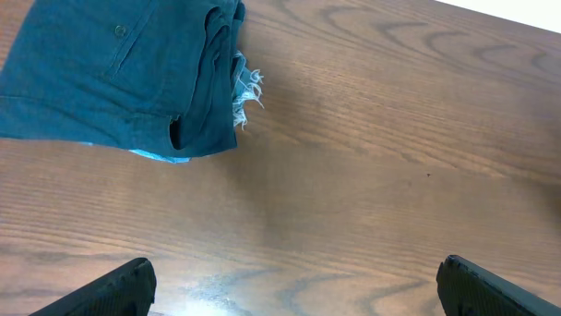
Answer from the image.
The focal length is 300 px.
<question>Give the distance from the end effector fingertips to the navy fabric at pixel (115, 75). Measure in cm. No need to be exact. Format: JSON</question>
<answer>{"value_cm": 37}</answer>
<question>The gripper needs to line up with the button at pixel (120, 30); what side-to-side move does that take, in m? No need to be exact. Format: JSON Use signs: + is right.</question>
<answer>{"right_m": -0.22}</answer>
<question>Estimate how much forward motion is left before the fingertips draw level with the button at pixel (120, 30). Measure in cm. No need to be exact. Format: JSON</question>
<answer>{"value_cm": 34}</answer>
